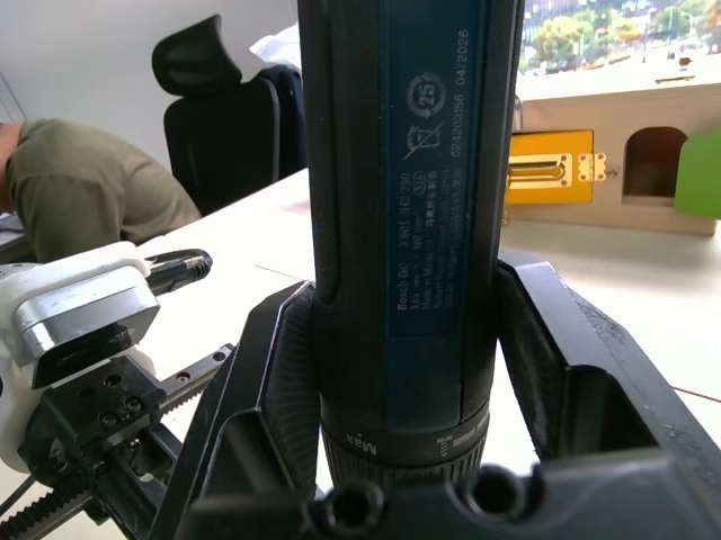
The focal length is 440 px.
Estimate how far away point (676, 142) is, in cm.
32.8
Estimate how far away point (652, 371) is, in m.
0.060
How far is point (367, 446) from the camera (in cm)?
8.5
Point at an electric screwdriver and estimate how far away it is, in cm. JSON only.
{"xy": [409, 79], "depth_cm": 6.2}
